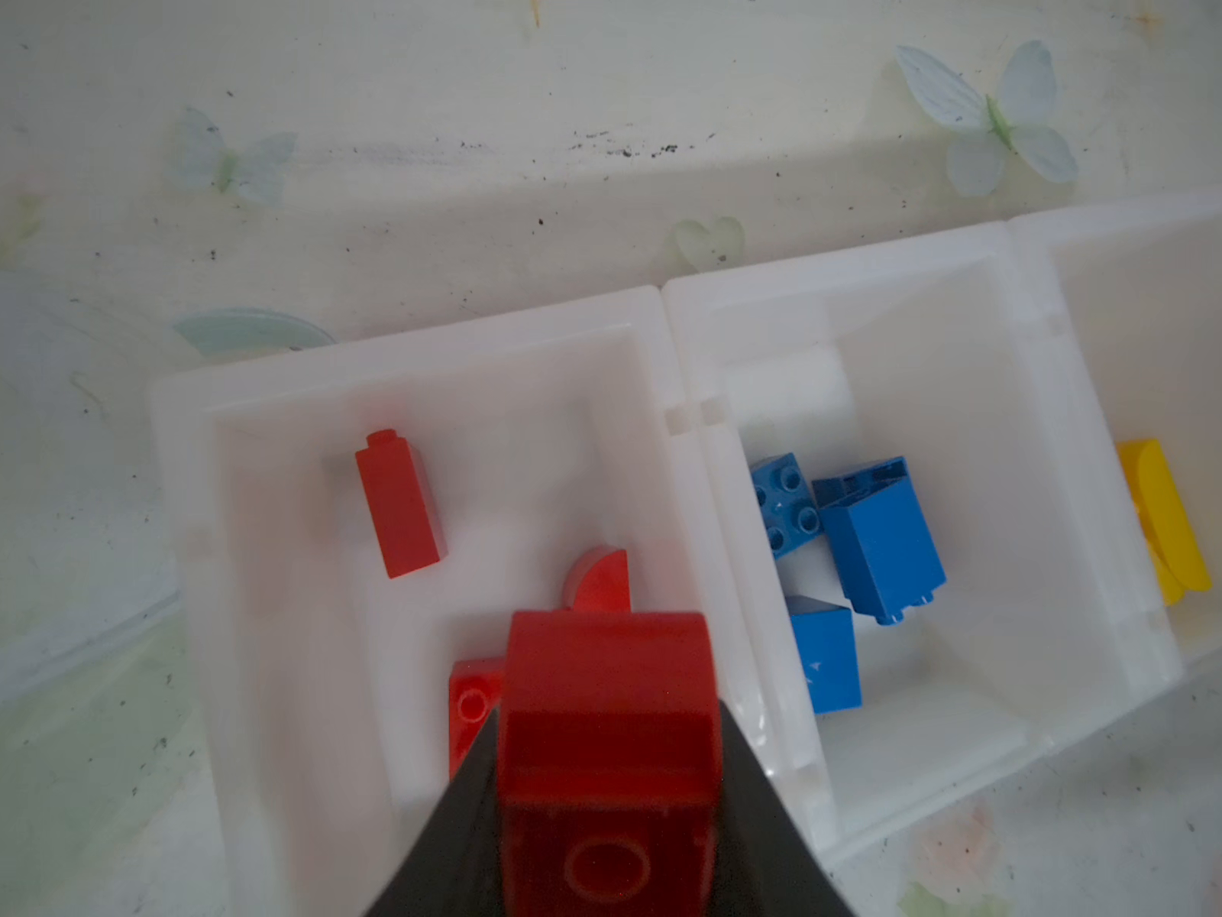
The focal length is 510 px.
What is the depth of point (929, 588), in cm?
18.3
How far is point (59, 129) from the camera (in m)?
0.18
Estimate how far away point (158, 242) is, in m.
0.18
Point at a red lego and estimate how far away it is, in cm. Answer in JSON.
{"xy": [608, 674], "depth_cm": 7.4}
